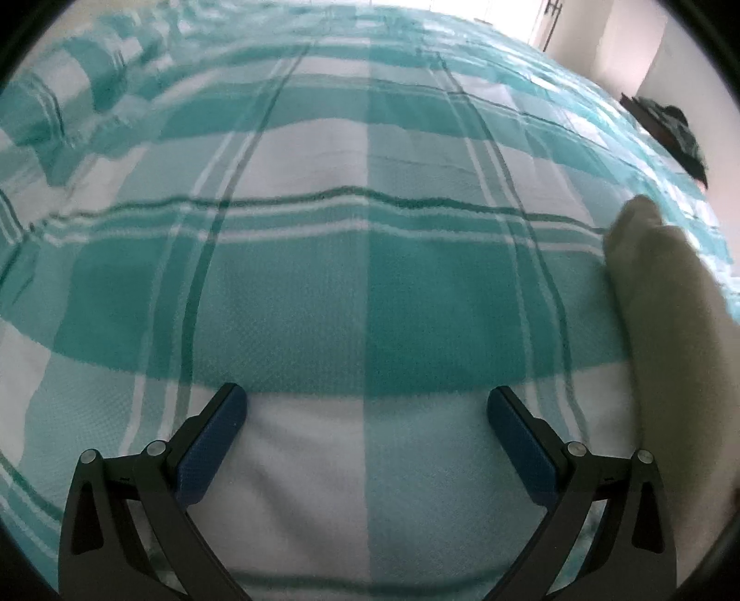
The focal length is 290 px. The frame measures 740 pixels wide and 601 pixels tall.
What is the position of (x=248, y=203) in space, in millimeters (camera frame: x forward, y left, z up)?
(133, 62, 53)

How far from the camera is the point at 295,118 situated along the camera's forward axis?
171 millimetres

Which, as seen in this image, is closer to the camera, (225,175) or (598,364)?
(598,364)

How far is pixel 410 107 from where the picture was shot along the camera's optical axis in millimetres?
190

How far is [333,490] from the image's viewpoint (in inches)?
3.05

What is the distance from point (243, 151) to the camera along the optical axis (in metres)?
0.153

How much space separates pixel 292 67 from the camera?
21.7 cm

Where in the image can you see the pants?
(666, 333)

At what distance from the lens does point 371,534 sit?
0.231ft

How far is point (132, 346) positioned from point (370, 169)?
0.153 m

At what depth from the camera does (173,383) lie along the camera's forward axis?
87mm

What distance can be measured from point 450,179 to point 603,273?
0.389 ft

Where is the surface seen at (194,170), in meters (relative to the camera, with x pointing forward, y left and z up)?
(0.142, 0.109, 0.085)

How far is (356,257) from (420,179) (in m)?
0.070

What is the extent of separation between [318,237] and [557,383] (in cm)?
12.6

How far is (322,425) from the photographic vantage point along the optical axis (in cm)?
8.8
